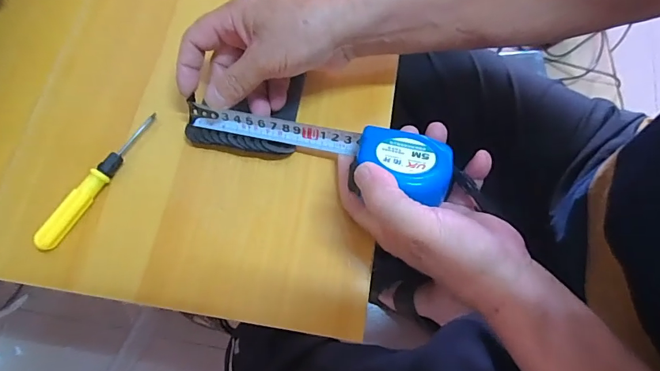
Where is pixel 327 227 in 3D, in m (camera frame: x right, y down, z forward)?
(-0.002, 0.033, 0.332)

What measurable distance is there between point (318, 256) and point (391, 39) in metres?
0.171

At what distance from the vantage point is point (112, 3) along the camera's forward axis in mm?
409

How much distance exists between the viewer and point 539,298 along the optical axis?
0.827 feet

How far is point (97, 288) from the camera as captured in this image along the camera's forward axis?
0.312m

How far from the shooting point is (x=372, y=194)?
26.4 cm

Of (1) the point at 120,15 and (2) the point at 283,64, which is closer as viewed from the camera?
(2) the point at 283,64

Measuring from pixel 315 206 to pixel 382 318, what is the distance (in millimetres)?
511

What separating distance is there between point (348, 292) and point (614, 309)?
0.198 meters

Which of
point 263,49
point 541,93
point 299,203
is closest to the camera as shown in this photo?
point 263,49

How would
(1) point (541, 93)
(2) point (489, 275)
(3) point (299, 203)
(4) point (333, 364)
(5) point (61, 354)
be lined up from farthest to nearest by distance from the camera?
(5) point (61, 354), (1) point (541, 93), (4) point (333, 364), (3) point (299, 203), (2) point (489, 275)

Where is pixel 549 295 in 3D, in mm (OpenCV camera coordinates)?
(133, 67, 258)

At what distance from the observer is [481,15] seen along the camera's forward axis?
12.23 inches

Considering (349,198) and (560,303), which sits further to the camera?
(349,198)

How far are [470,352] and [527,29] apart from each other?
0.855 feet

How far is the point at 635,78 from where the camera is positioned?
2.063 ft

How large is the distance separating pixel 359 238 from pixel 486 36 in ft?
0.593

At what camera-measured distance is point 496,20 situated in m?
0.312

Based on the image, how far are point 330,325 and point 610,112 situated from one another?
15.37 inches

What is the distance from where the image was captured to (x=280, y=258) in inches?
12.74

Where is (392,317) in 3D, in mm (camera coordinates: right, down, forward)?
(114, 241, 778)

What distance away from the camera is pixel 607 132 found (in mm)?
456
